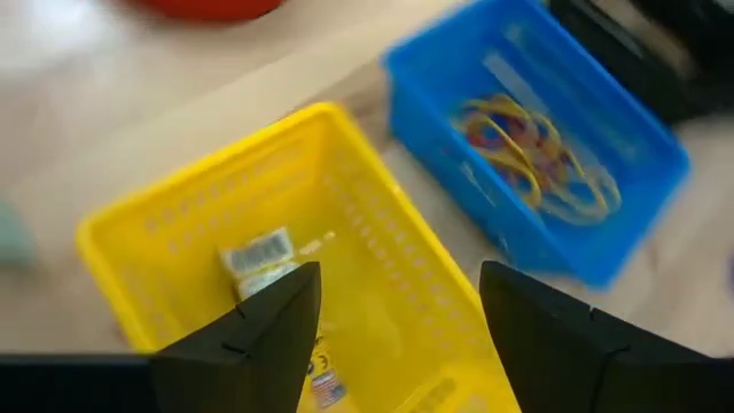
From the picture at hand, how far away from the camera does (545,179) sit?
0.234 m

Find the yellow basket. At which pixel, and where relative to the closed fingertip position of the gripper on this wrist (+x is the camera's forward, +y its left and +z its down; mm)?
(173, 231), offset (44, 92, -10)

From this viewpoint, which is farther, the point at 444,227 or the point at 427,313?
the point at 444,227

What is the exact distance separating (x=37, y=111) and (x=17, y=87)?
0.68 inches

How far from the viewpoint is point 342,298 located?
7.60 inches

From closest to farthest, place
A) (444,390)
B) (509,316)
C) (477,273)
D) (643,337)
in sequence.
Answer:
1. (643,337)
2. (509,316)
3. (444,390)
4. (477,273)

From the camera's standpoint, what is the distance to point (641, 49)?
237 mm

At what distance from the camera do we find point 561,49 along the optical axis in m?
0.219

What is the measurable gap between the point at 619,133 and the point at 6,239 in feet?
1.067

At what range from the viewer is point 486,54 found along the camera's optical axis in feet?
0.831

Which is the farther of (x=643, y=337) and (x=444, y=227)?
(x=444, y=227)

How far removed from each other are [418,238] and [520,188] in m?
0.107

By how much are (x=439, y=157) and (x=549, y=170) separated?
8.6 centimetres

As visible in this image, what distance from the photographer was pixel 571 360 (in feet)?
0.221

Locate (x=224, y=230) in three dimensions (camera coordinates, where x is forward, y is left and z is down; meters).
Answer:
(0.177, 0.070, 0.009)

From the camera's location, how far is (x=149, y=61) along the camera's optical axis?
0.700 feet

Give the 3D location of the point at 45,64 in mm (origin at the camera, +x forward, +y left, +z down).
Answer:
(199, 176, -79)

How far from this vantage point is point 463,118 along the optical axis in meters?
0.242
